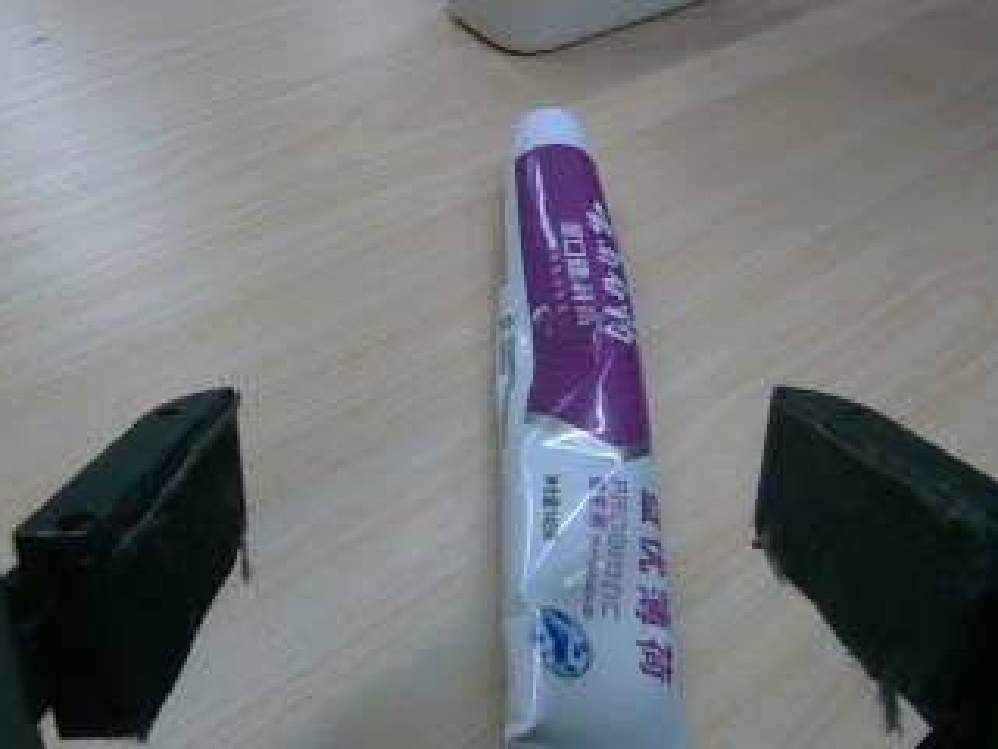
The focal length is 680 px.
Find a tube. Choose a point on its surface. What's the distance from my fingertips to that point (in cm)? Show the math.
Where the fingertips would meet: at (507, 419), depth ~ 11.4 cm
Tube: at (578, 407), depth ~ 15.6 cm
Ahead = object depth - fingertip depth = 15.6 - 11.4 = 4.2 cm
Right of the fingertips ~ 2.0 cm
Down from the fingertips ~ 0.0 cm
Total distance = sqrt(ahead**2 + right**2 + down**2) = sqrt(4.2**2 + 2.0**2 + 0.0**2) = 4.7 cm
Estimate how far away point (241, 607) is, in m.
0.15
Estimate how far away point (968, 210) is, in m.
0.24
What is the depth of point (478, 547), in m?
0.16
